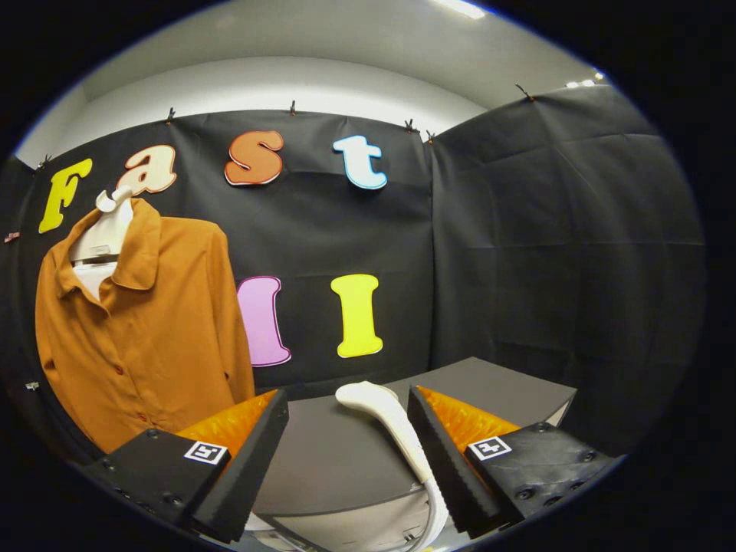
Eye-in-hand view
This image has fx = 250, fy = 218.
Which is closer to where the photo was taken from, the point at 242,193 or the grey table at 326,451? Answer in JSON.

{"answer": "grey table at 326,451"}

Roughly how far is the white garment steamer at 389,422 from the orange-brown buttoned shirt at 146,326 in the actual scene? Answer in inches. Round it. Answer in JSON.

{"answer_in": 14}

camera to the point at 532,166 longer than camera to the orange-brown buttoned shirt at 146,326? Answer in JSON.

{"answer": true}

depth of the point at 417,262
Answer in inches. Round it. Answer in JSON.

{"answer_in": 38}

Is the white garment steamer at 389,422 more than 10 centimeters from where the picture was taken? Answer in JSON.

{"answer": true}

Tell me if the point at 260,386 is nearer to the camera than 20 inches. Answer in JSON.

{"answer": false}

